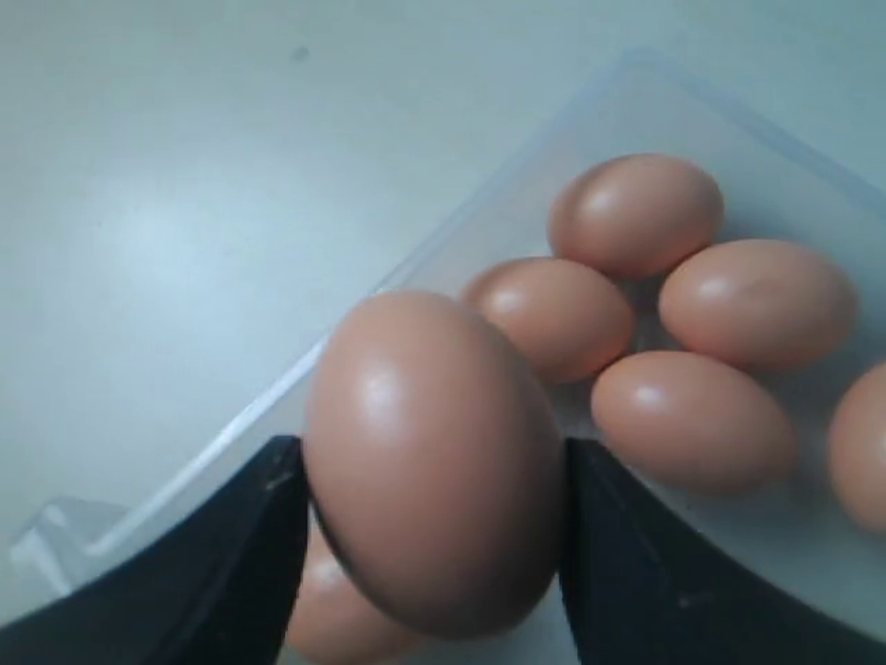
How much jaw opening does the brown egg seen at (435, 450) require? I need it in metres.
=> 0.040
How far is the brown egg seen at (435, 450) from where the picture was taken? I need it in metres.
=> 0.096
